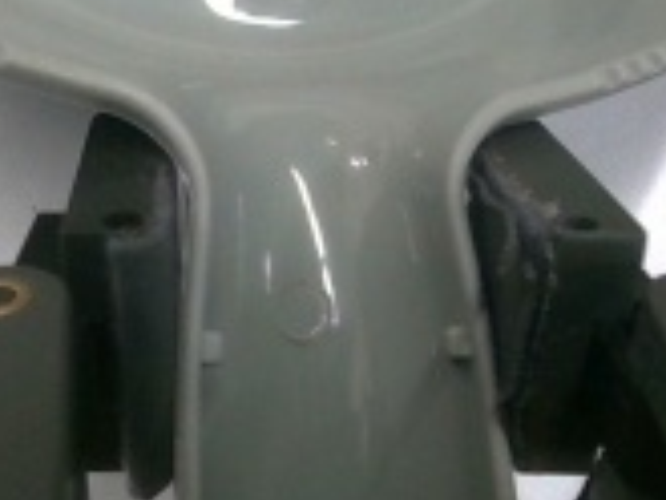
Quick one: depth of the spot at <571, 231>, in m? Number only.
0.080

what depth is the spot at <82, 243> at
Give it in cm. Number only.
7.6

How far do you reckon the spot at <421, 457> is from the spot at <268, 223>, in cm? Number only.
2.8

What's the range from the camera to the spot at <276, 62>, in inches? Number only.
4.3

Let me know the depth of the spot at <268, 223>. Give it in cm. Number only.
9.0

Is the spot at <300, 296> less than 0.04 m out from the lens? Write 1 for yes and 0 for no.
0

